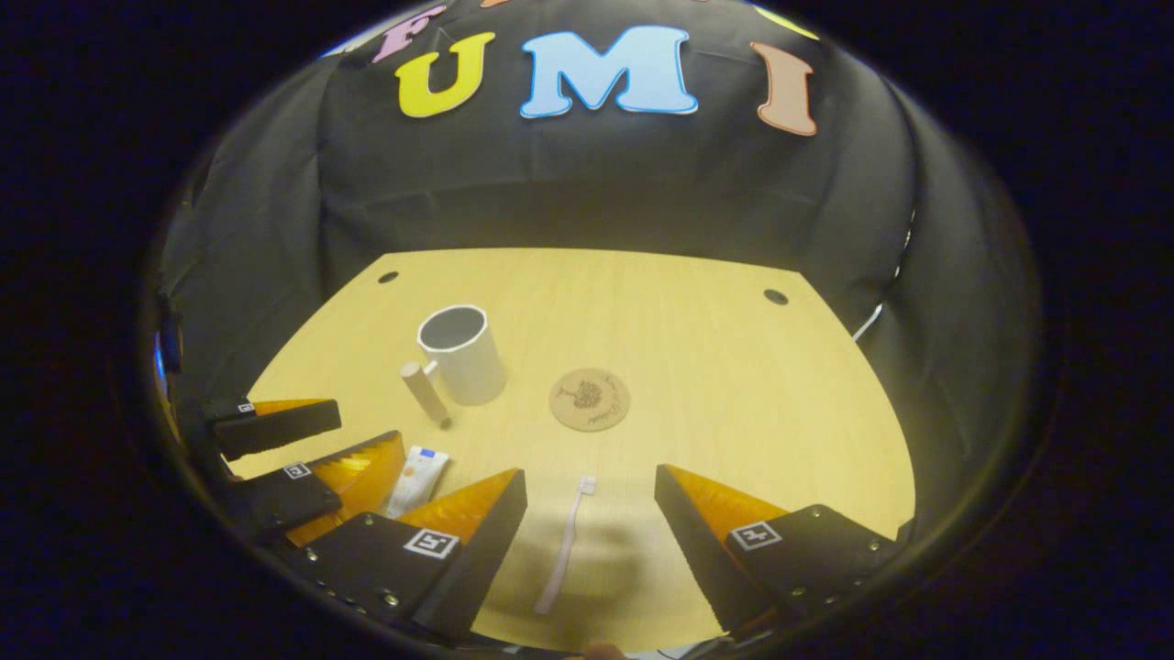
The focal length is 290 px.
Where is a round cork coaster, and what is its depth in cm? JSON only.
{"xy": [589, 392], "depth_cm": 31.9}
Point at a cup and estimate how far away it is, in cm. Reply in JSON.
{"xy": [454, 337], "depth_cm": 29.9}
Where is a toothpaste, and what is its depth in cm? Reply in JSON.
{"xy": [426, 461], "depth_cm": 21.9}
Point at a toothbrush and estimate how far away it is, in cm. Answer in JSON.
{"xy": [584, 491], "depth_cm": 22.9}
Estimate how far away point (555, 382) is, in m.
0.330
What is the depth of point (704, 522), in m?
0.083
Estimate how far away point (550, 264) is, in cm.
59.5
